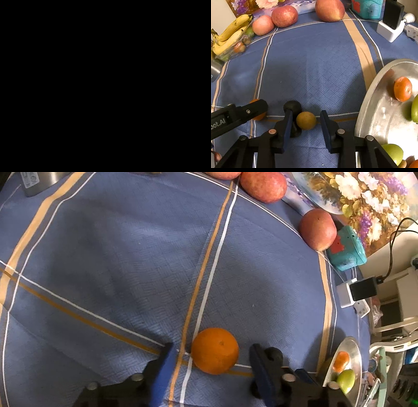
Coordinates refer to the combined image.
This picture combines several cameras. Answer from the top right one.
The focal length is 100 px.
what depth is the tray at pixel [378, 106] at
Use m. 0.121 m
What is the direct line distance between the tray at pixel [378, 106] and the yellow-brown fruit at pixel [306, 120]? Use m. 0.106 m
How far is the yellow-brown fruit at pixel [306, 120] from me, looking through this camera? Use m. 0.118 m
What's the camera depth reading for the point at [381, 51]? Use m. 0.151 m
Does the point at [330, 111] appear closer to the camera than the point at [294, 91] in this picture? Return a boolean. true
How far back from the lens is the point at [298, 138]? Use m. 0.127 m
